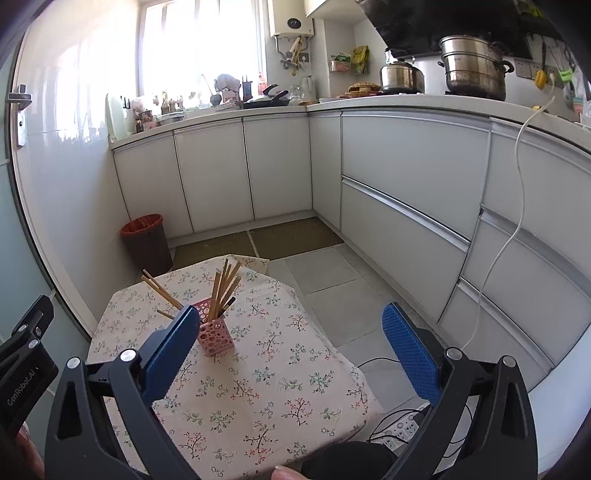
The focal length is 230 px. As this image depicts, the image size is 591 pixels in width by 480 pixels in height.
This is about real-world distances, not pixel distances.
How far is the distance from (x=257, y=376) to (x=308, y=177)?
4.195 ft

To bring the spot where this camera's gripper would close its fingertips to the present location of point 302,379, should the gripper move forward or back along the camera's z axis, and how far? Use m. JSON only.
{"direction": "forward", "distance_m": 0.254}

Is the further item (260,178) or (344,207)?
(260,178)

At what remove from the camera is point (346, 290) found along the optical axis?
973mm

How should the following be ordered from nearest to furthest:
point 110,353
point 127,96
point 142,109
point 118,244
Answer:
1. point 110,353
2. point 118,244
3. point 127,96
4. point 142,109

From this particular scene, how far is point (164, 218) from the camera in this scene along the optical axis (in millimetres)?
1257

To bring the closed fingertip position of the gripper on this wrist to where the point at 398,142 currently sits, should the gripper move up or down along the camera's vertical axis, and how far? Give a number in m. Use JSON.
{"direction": "up", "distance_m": 0.378}

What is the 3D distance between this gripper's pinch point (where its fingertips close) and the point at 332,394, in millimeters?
334

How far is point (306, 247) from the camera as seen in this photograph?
4.247 feet

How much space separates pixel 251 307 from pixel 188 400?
0.955 feet

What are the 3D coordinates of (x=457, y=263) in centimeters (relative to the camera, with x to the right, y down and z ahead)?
(48.0, 5.7, 53.3)

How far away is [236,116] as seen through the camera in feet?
3.65

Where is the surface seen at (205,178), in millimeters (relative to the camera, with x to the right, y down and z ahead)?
(-509, -384, 1239)

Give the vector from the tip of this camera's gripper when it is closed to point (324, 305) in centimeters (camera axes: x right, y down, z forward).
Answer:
(13.1, 21.5, 77.7)

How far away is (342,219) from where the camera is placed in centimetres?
119.7

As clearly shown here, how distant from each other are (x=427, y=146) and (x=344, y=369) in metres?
0.63

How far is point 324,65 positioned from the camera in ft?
4.34

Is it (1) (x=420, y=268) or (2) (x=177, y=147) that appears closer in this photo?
(1) (x=420, y=268)

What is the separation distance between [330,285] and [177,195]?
1.01 m

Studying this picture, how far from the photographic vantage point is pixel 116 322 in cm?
50.2

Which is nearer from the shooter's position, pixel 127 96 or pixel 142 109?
pixel 127 96

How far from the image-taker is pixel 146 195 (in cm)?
114.7

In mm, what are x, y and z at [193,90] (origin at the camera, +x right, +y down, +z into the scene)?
(-801, -1255, 1420)

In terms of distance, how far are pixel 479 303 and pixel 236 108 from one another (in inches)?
69.54

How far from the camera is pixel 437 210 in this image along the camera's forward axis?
57.1 cm

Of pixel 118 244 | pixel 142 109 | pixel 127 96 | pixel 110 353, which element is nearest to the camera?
pixel 110 353

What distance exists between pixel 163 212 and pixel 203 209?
25.8cm
